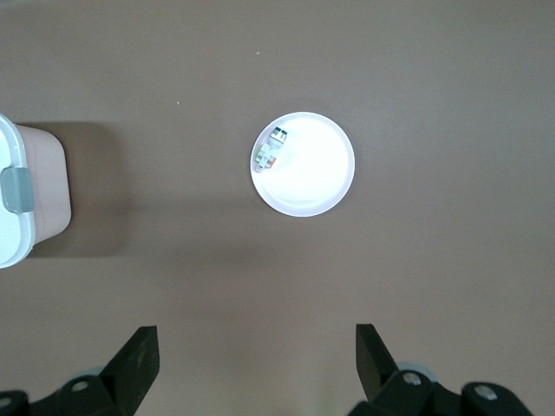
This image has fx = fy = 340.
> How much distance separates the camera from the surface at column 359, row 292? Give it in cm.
64.4 cm.
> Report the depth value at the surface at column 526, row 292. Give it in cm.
Estimated at 63.2 cm.
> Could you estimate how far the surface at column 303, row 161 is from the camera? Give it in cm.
Approximately 61.0 cm.
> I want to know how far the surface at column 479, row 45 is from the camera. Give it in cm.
Looks like 57.2 cm.
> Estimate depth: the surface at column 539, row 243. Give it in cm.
Somewhere near 61.7 cm.
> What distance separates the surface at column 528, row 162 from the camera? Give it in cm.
Somewhere near 59.7 cm.
